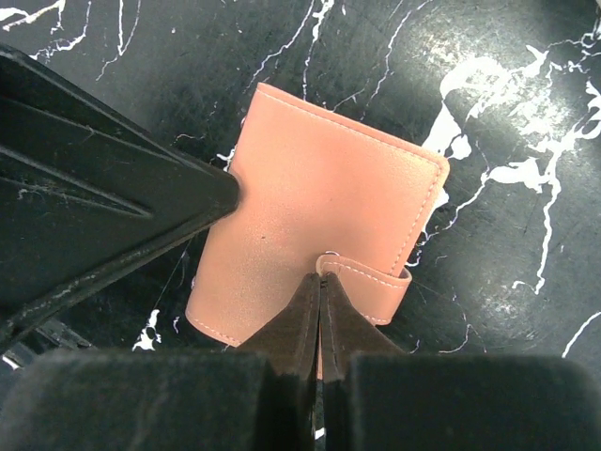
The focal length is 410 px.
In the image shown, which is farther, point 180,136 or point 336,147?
point 180,136

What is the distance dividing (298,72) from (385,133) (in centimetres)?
4.4

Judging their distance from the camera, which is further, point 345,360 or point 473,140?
point 473,140

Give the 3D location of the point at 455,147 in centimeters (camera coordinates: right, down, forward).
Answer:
(5.8, -2.9, 14.8)

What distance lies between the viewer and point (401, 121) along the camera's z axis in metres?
0.151

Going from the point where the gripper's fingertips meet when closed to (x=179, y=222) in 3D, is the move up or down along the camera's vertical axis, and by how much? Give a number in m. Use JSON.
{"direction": "up", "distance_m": 0.022}

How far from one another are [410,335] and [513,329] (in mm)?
41

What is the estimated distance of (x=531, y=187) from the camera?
0.472 feet

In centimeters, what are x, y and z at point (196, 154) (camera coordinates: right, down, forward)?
(-4.4, -3.0, 17.7)

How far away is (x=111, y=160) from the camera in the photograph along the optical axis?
12.2 centimetres

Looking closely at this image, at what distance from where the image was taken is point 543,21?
13.0 centimetres

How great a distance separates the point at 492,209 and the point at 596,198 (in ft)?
0.116

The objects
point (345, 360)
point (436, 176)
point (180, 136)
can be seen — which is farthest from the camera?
point (180, 136)

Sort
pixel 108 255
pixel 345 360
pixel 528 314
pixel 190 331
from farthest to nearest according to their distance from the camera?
pixel 190 331, pixel 528 314, pixel 108 255, pixel 345 360

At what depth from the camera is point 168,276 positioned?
19.8cm

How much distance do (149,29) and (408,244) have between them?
0.134 m

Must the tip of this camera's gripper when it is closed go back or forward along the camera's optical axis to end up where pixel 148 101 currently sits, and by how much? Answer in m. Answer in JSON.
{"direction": "forward", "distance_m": 0.028}

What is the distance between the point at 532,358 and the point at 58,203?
11.5 centimetres

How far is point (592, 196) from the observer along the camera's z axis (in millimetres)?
139

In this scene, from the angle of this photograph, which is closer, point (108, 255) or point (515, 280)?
point (108, 255)

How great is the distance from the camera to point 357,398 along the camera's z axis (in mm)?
32

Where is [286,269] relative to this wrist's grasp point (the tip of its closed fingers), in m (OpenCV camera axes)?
(-0.013, -0.004, 0.010)

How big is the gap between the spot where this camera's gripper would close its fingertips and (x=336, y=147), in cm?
4.8

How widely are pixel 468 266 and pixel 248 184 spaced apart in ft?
0.301

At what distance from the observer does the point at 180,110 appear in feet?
0.570

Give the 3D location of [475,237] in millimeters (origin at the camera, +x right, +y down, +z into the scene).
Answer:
(68, 5, 154)

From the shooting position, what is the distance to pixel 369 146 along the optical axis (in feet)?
0.453
